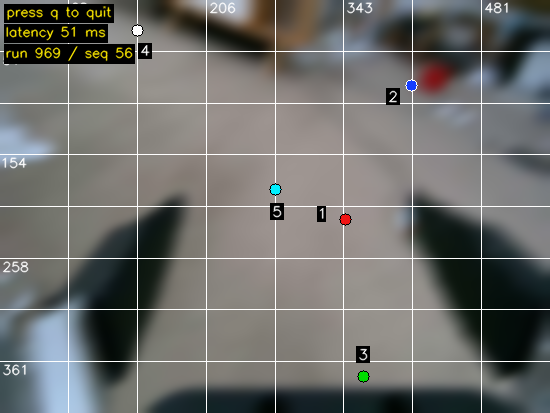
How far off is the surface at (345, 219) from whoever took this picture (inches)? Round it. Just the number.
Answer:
30
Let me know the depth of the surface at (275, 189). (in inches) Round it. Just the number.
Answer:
31
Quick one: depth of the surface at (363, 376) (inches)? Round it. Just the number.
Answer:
18
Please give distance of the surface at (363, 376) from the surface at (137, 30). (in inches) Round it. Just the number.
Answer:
70
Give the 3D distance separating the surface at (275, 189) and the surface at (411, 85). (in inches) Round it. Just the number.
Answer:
73
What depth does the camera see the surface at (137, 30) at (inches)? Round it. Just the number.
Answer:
63
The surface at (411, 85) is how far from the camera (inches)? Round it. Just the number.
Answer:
85
